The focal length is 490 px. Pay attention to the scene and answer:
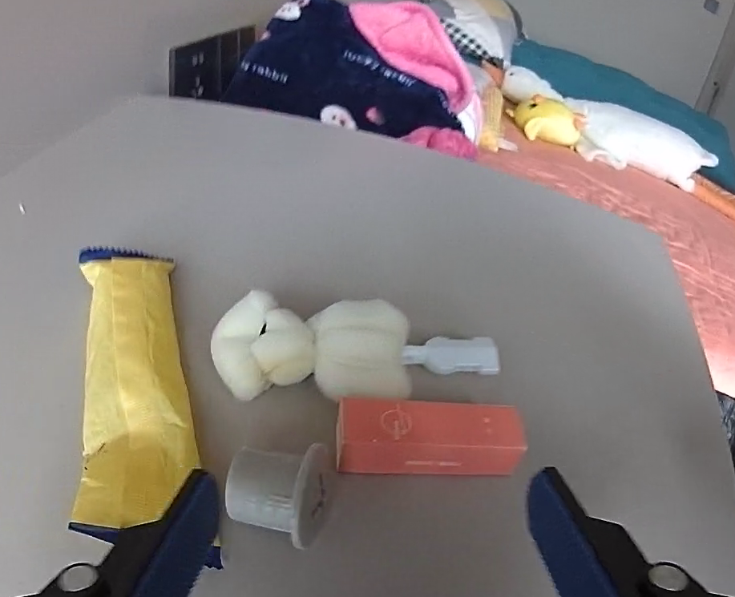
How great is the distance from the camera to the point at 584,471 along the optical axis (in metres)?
0.179

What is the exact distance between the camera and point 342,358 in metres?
0.175

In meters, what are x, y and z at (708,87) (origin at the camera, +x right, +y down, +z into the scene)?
(2.048, -1.374, 2.300)

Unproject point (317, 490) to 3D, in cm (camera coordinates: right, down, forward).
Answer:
(-1.6, 5.9, 14.3)

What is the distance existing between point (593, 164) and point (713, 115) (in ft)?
10.108

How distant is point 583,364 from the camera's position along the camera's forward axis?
22.7 centimetres

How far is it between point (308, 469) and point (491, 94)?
1.508m

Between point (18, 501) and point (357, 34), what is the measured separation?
0.537 meters

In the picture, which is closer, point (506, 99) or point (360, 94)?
point (360, 94)

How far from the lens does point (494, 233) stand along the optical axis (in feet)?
0.999

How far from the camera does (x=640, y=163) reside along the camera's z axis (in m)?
1.382

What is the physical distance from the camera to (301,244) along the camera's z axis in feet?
0.861

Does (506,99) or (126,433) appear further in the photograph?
(506,99)

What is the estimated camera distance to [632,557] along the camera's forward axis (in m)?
0.070

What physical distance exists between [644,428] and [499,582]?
113mm

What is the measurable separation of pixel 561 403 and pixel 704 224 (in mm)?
1360

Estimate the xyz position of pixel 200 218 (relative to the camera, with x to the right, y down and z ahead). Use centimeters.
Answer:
(-9.4, -4.7, 26.9)

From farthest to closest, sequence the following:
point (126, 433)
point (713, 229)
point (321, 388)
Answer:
point (713, 229)
point (321, 388)
point (126, 433)

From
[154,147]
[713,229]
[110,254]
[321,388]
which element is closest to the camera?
[321,388]

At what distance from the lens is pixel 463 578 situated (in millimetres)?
140

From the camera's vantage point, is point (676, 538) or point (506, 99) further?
point (506, 99)

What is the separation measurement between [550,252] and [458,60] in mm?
325

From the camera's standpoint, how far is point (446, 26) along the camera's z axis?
156.3 cm
